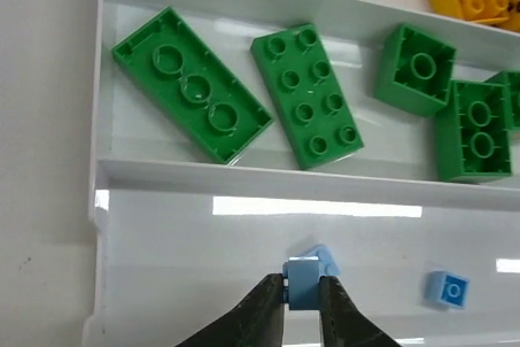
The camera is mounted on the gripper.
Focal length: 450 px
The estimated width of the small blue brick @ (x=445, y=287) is 19 millimeters.
